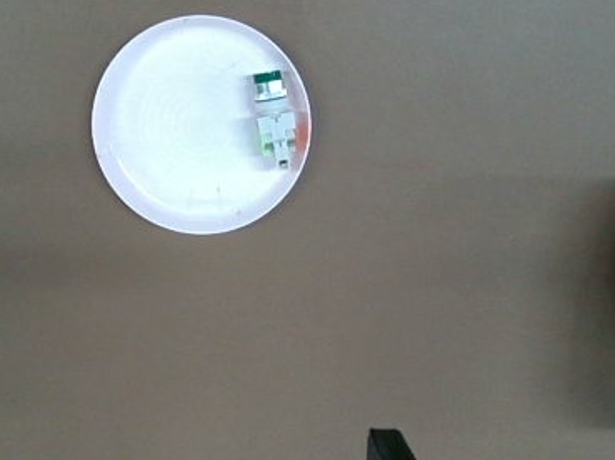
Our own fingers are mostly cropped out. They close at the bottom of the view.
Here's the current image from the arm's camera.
(1) For the fingers to point straight at the white plate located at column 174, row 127, how much horizontal and vertical travel is needed? Answer in a sentence.
Solution: The sideways and vertical offset from the gripper's axis to the white plate is 32 mm left and 90 mm up.
(2) What is the projected distance from the fingertips to the white plate along the approach direction? Answer in a sentence.
Solution: Projected onto the approach axis, the distance from the fingertips to the white plate comes to 404 mm.
